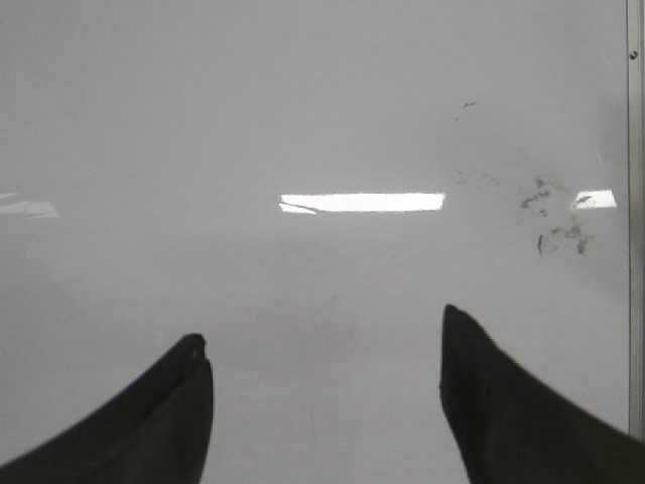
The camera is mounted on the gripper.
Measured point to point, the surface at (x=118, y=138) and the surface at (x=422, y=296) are 26 cm apart.
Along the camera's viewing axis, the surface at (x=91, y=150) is 38 cm out.
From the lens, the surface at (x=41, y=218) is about 39 cm away.
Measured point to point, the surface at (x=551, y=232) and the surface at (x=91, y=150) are 36 cm apart.
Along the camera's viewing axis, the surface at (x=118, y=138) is 38 cm out.
